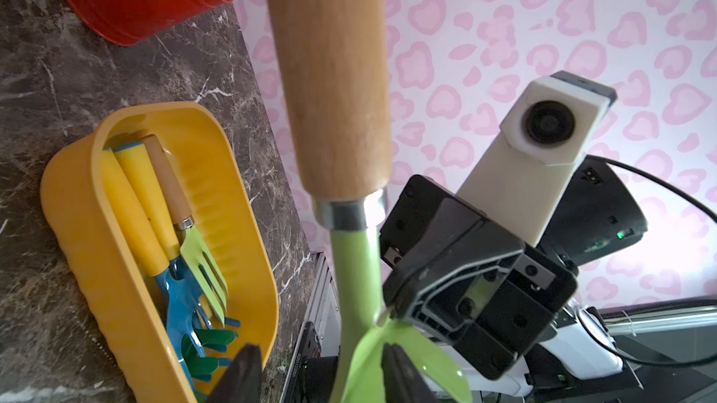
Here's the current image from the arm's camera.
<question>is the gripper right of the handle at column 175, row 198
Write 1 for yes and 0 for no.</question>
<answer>1</answer>
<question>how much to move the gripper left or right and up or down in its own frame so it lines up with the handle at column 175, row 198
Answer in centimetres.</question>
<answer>left: 13.8 centimetres; down: 5.6 centimetres</answer>
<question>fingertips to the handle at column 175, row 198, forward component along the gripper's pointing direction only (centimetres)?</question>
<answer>19.6 centimetres</answer>
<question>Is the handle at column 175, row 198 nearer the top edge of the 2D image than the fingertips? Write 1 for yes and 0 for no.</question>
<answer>1</answer>
